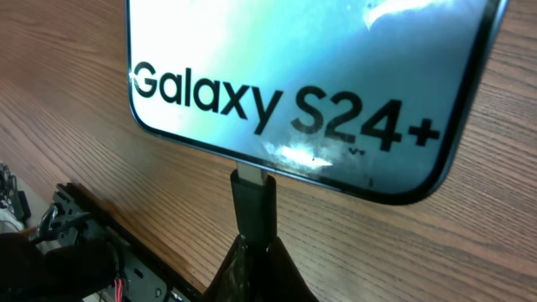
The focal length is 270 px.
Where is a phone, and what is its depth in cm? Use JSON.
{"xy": [317, 89], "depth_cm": 5.1}
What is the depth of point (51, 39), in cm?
45.8
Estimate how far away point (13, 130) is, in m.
0.502
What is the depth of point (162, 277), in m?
0.314
